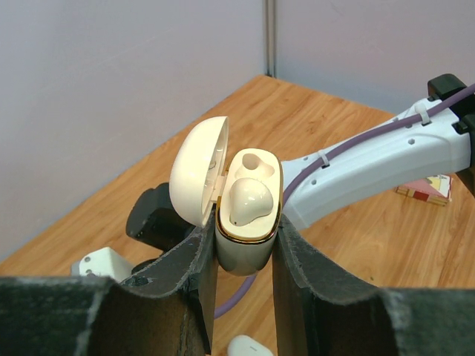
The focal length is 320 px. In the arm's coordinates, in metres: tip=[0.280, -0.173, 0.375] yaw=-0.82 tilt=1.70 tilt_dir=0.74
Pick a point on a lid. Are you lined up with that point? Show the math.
Lid: at (199, 161)
Spot straight below the gripper: (246, 218)
Gap right in the image ≈ -0.011 m
Gap up in the image ≈ -0.017 m, ignoring height (the point only appears above the landing spot because of the viewpoint)
Image right, in the arm's axes = (cos(yaw), sin(yaw)) = (cos(-0.82), sin(-0.82)) = (0.682, -0.731)
Image up, in the arm's axes = (-sin(yaw), cos(yaw)) = (0.731, 0.682)
Move = gap right · image right + gap up · image up = -0.011 · (0.682, -0.731) + (-0.017) · (0.731, 0.682) = (-0.020, -0.004) m
Target = tip + move = (0.280, -0.173) + (-0.020, -0.004) = (0.260, -0.177) m
Length of the move = √((-0.020)² + (-0.004)²) = 0.02040 m
Lined up (within 0.02 m)? 0.02040 ≥ 0.02, so no
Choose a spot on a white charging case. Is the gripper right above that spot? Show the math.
White charging case: at (201, 181)
Spot straight below the gripper: (246, 218)
Gap right in the image ≈ -0.010 m
Gap up in the image ≈ -0.024 m, ignoring height (the point only appears above the landing spot because of the viewpoint)
Image right, in the arm's axes = (cos(yaw), sin(yaw)) = (cos(-0.82), sin(-0.82)) = (0.682, -0.731)
Image up, in the arm's axes = (-sin(yaw), cos(yaw)) = (0.731, 0.682)
Move = gap right · image right + gap up · image up = -0.010 · (0.682, -0.731) + (-0.024) · (0.731, 0.682) = (-0.024, -0.009) m
Target = tip + move = (0.280, -0.173) + (-0.024, -0.009) = (0.256, -0.182) m
Length of the move = √((-0.024)² + (-0.009)²) = 0.026 m
Lined up (within 0.02 m)? 0.026 ≥ 0.02, so no
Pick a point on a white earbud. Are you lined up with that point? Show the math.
White earbud: at (251, 196)
Spot straight below the gripper: (246, 218)
Gap right in the image ≈ 0.005 m
Gap up in the image ≈ -0.022 m, ignoring height (the point only appears above the landing spot because of the viewpoint)
Image right, in the arm's axes = (cos(yaw), sin(yaw)) = (cos(-0.82), sin(-0.82)) = (0.682, -0.731)
Image up, in the arm's axes = (-sin(yaw), cos(yaw)) = (0.731, 0.682)
Move = gap right · image right + gap up · image up = 0.005 · (0.682, -0.731) + (-0.022) · (0.731, 0.682) = (-0.013, -0.019) m
Target = tip + move = (0.280, -0.173) + (-0.013, -0.019) = (0.267, -0.192) m
Length of the move = √((-0.013)² + (-0.019)²) = 0.023 m
Lined up (within 0.02 m)? 0.023 ≥ 0.02, so no
